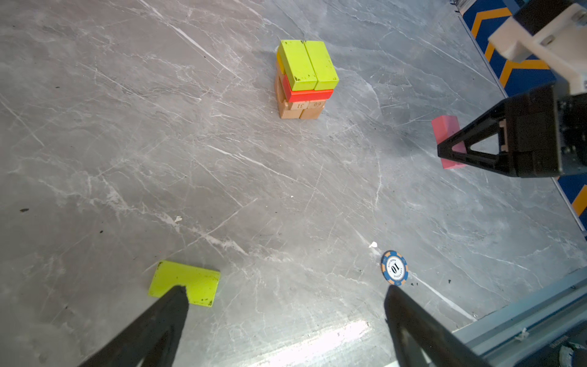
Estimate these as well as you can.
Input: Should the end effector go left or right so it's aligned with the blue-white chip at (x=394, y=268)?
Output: right
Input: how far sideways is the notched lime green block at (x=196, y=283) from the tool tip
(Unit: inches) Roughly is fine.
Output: left: 3in
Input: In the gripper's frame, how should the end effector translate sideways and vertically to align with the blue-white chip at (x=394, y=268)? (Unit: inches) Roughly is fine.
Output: right: 6in, then down: 5in
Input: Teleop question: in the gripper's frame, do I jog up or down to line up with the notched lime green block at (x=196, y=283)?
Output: down
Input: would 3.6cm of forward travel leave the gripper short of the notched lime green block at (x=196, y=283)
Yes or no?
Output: yes
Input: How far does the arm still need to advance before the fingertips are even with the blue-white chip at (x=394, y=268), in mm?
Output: 132mm
